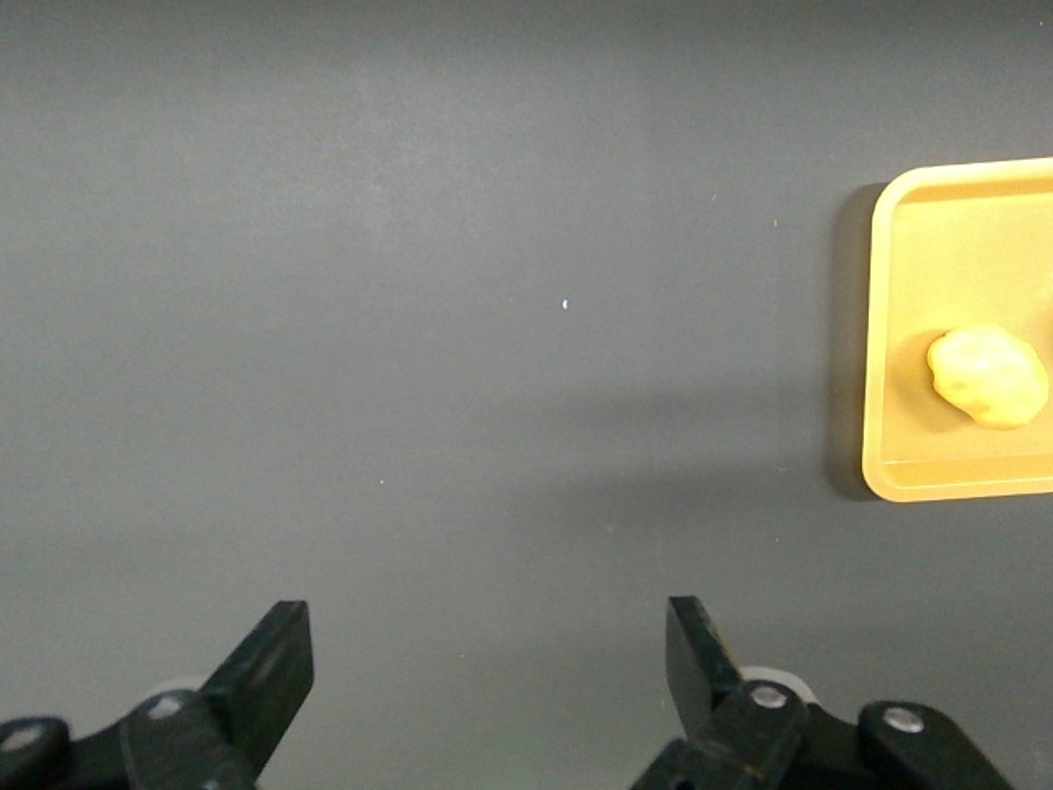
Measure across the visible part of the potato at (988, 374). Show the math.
True size ≈ 6.5 cm
Edge pixels: (963, 411), (1014, 337)
Apparent size = sqrt((1014 - 963)^2 + (411 - 337)^2) = 90 px
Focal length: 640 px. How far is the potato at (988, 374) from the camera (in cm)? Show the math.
Distance = focal length * true size / apparent size = 640 * 6.5 / 90 = 46.2 cm
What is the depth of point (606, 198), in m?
0.50
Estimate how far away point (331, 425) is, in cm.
54.4
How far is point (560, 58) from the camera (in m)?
0.48
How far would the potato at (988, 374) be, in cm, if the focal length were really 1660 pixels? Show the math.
Distance = focal length * true size / apparent size = 1660 * 6.5 / 90 = 119.9 cm
